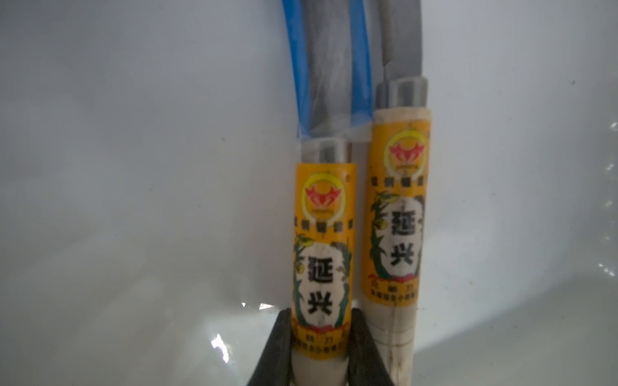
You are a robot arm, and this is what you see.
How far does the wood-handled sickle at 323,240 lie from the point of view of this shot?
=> 0.065 metres
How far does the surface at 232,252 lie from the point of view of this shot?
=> 0.094 metres
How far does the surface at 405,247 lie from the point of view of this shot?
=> 0.075 metres
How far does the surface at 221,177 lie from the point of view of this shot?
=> 0.084 metres
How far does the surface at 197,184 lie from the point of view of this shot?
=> 0.084 metres
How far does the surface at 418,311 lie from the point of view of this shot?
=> 0.113 metres
